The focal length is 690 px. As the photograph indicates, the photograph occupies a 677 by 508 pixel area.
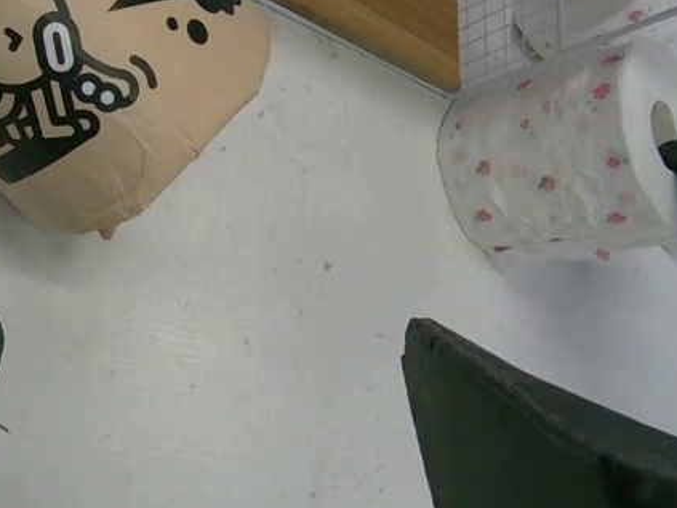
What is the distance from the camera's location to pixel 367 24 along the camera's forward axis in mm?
405

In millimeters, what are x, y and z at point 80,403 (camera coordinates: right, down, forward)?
(-100, 58, 257)

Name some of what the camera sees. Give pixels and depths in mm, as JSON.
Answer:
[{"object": "tan roll", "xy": [34, 36], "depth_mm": 171}]

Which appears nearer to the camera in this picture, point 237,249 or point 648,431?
point 648,431

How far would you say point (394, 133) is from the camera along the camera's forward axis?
0.43 metres

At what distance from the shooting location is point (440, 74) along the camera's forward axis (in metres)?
0.46

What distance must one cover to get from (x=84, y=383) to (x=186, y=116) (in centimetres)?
12.4

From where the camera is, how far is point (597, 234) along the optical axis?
43.3 cm

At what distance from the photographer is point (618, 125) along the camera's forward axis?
39.0cm

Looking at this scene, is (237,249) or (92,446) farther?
(237,249)

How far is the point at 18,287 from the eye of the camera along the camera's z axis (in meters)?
0.24

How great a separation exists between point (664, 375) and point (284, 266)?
0.47 meters

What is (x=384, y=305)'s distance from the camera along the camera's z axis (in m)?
0.40

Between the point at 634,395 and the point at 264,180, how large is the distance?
429 millimetres

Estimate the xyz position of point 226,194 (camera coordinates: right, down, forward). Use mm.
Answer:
(-54, -28, 326)

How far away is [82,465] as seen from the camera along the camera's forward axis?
0.25 m

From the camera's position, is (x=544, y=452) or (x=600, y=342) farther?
(x=600, y=342)

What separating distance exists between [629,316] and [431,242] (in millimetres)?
281
